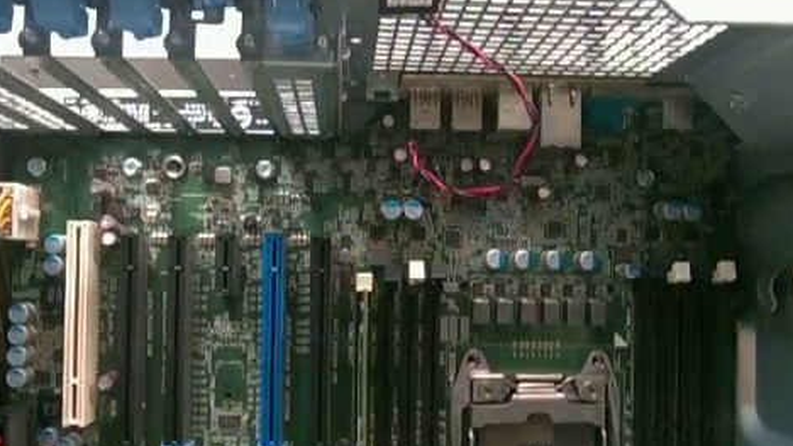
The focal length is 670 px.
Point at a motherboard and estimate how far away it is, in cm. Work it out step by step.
Pixel: (339, 351)
Edges: (16, 391), (635, 343)
Span in pixels = sqrt((635 - 16)^2 + (391 - 343)^2) = 621 px
Physical span: about 27.4 cm
Depth = focal length * physical span / span in pixels = 670 * 27.4 / 621 = 29.6 cm
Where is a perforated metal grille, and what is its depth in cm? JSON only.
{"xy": [543, 31], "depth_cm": 21.8}
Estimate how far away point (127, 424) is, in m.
0.283
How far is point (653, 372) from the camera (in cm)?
29.9
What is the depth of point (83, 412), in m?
0.277
